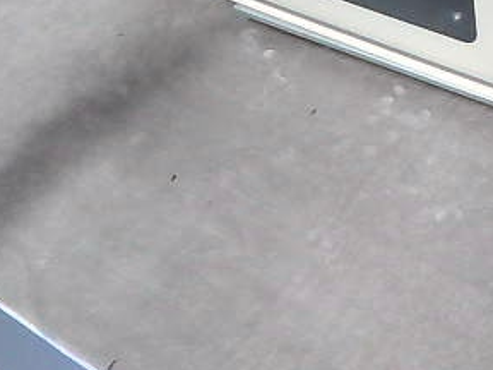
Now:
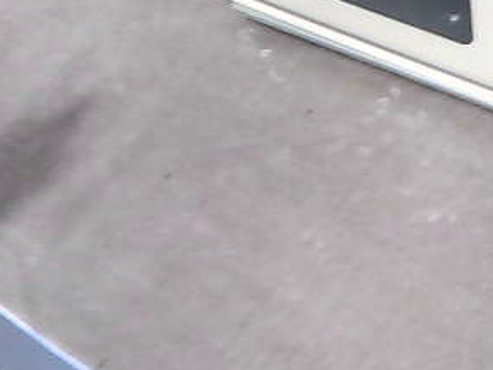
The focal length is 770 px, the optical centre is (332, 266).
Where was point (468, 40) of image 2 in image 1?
[471, 38]
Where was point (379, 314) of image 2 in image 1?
[387, 313]
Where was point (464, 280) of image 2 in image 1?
[472, 278]
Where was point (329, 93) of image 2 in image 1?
[334, 93]
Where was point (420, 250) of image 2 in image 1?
[427, 249]
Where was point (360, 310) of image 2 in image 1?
[368, 310]
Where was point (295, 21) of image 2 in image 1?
[299, 21]
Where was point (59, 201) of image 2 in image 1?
[66, 204]
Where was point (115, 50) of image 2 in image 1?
[119, 53]
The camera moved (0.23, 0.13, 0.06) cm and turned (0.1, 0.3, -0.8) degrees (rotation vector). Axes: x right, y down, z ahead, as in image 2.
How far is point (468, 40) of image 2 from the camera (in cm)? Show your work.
In image 1: (471, 38)
Lens distortion: small
With the camera's turn undone = (471, 38) rotated by (-0.1, -0.3, 0.8) degrees = (470, 42)
Shift in x = 470 - 468 = 2 px, too small to triangulate
Estimated depth ≈ 50.6 cm
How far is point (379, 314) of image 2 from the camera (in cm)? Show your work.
In image 1: (387, 313)
Lens distortion: small
With the camera's turn undone = (387, 313) rotated by (-0.1, -0.3, 0.8) degrees = (382, 315)
Shift in x = 382 - 379 = 3 px, too small to triangulate
Estimated depth ≈ 50.8 cm
